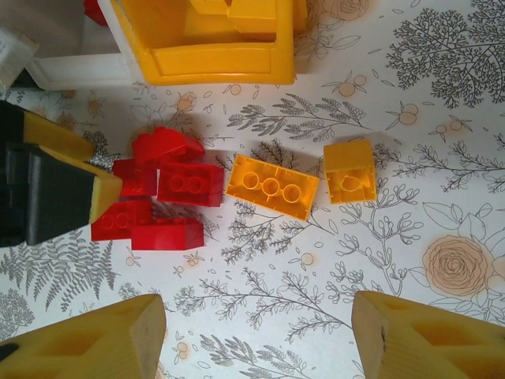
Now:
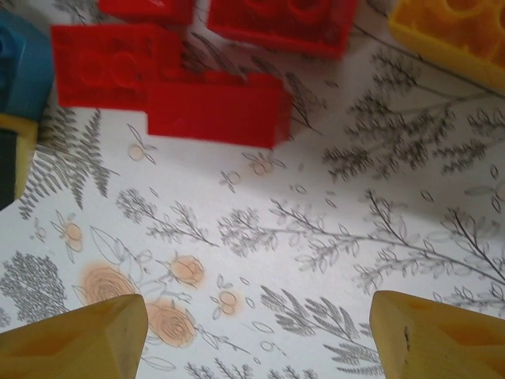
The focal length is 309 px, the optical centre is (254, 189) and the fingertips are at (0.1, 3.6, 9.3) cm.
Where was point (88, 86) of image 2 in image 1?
[105, 229]
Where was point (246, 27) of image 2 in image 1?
[174, 198]
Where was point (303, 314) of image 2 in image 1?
[225, 350]
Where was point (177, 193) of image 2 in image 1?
[152, 282]
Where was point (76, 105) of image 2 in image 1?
[100, 239]
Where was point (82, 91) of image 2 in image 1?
[103, 232]
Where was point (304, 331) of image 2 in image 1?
[227, 362]
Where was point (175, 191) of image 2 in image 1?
[151, 281]
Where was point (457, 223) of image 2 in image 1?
[289, 279]
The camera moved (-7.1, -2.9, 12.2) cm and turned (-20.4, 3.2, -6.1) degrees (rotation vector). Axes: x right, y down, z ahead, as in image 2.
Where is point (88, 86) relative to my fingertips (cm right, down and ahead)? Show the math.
Match in image 1: (105, 229)
Lens distortion: small, but the point shifts too little to triangulate reliably
Depth ≈ 12.7 cm
Right of the camera = (x - centre x) · depth / focal length = (88 - 254) · 12.7 / 309 = -6.8 cm
Down from the camera = (y - centre y) · depth / focal length = (86 - 189) · 12.7 / 309 = -4.2 cm
Offset = (right, down, depth) - fingertips = (-6.8, -4.2, 12.7) - (0.1, 3.6, 9.3) = (-6.9, -7.8, 3.4) cm
Is that point where the fingertips would close? no
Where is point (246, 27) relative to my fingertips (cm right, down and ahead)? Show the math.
Match in image 1: (174, 198)
Lens distortion: small
Without the rotation = (174, 198) rotated by (20.4, -3.2, 6.1) degrees = (155, 73)
Shift in x = 155 - 246 = -91 px
Pixels from centre = 155 - 254 = -99 px
Depth = (focal length · move right - pixels from centre · move ahead) / shift = (309 · (-7.1) - (-99) · 12.2) / (-91) = (-2193.9 - (-1207.8)) / (-91) = -986.1 / (-91) = 10.8 cm
Right of the camera = (x - centre x) · depth / focal length = (246 - 254) · 10.8 / 309 = -0.3 cm
Down from the camera = (y - centre y) · depth / focal length = (27 - 189) · 10.8 / 309 = -5.7 cm
Offset = (right, down, depth) - fingertips = (-0.3, -5.7, 10.8) - (0.1, 3.6, 9.3) = (-0.4, -9.3, 1.5) cm
Is that point where the fingertips would close? no
